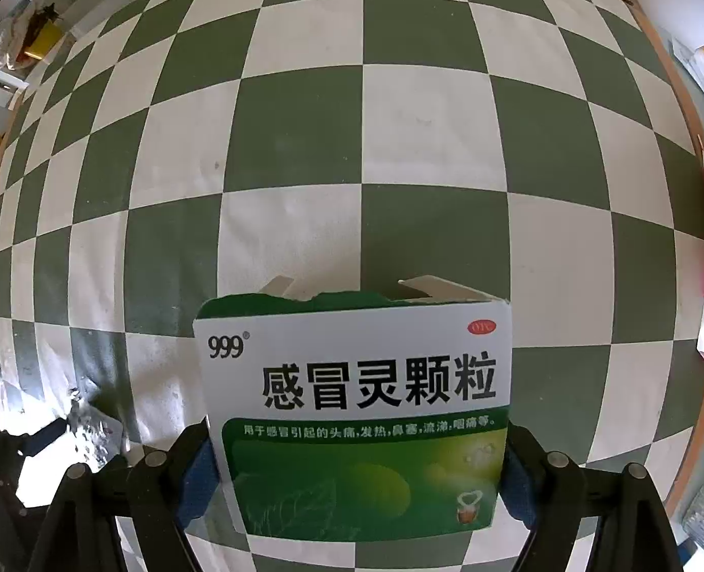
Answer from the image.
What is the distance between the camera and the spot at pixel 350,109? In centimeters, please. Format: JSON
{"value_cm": 13.7}
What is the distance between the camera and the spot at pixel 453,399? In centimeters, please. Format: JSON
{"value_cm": 7.2}
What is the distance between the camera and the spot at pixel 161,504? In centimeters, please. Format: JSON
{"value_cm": 4.8}
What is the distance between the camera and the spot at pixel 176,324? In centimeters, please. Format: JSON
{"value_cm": 14.5}
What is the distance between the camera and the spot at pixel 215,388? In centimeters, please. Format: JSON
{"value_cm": 7.6}
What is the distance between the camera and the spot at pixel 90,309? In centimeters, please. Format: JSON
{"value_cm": 15.0}
